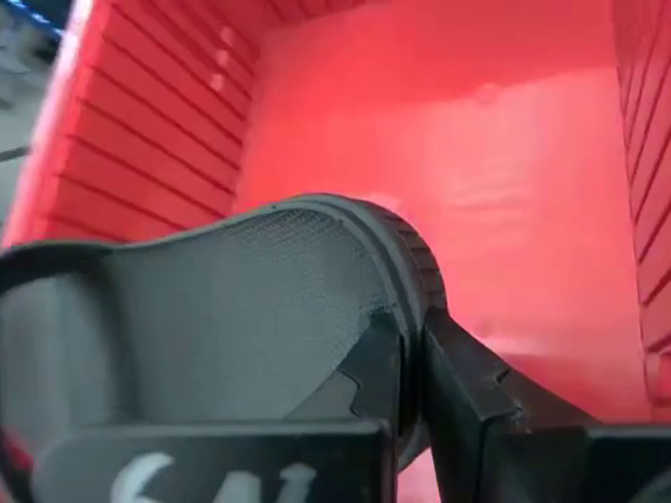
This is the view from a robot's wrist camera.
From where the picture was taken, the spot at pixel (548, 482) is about 4.2 centimeters away.
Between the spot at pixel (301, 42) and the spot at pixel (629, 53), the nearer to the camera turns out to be the spot at pixel (629, 53).
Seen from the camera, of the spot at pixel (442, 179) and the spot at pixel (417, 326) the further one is the spot at pixel (442, 179).
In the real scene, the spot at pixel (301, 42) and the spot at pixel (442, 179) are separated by 27.6 centimeters, point to point.
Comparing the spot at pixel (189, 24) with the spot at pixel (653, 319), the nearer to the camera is the spot at pixel (653, 319).
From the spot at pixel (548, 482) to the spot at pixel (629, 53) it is 38.0 centimeters.
